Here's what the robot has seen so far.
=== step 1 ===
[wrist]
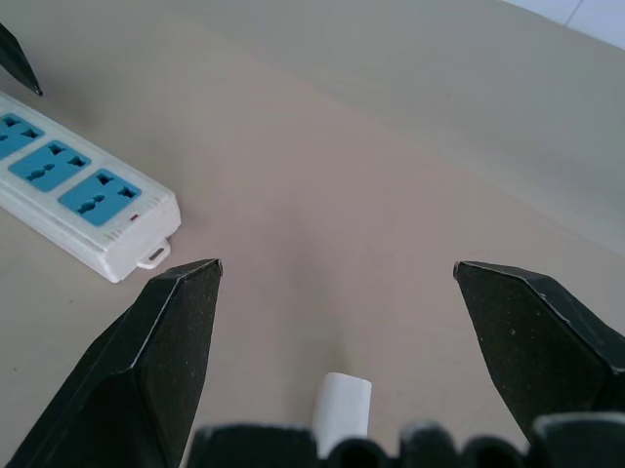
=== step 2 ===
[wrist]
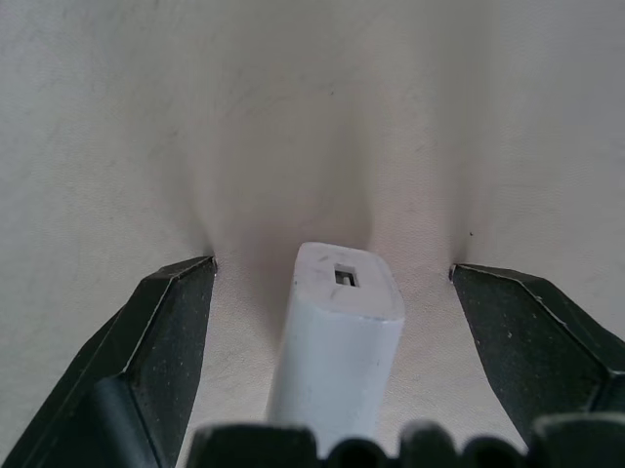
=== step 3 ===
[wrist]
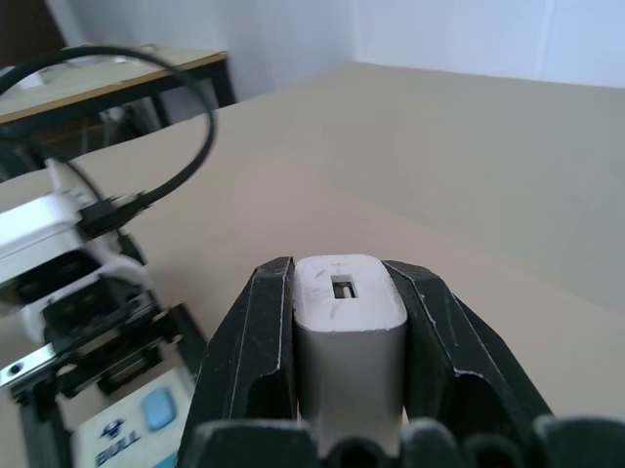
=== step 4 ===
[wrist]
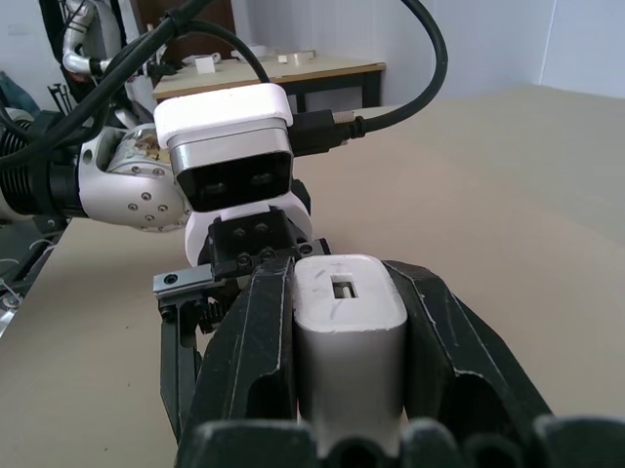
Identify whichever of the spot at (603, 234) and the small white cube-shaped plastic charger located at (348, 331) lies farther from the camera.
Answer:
the spot at (603, 234)
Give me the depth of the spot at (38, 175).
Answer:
8.9 inches
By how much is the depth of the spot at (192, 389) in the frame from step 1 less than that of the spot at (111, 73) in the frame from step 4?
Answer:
2.7 inches
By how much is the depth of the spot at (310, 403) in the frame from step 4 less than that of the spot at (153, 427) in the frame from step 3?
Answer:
3.9 inches
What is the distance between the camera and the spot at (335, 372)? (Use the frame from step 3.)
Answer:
2.9 inches
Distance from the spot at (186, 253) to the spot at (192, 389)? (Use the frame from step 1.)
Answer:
6.9 inches
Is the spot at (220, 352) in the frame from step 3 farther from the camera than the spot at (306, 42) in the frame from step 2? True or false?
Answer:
false
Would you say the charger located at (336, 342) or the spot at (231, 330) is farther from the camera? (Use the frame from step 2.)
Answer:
the spot at (231, 330)
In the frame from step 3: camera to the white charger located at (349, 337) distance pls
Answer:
2.8 inches
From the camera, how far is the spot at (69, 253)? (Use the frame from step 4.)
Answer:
13.9 inches
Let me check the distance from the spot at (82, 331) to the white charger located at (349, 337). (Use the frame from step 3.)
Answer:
6.4 inches
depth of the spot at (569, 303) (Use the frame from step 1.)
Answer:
2.7 inches
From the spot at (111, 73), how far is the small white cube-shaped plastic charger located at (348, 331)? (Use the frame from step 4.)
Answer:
5.5 inches
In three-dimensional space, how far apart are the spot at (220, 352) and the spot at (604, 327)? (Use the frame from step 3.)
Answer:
9.7 inches
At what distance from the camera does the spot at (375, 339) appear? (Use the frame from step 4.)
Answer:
2.8 inches
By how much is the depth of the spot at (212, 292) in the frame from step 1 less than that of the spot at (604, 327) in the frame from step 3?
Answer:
4.8 inches
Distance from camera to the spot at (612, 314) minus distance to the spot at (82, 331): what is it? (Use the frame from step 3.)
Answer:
1.8 inches
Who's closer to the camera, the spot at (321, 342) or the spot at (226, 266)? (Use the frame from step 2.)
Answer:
the spot at (321, 342)
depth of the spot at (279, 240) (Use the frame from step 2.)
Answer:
4.1 inches
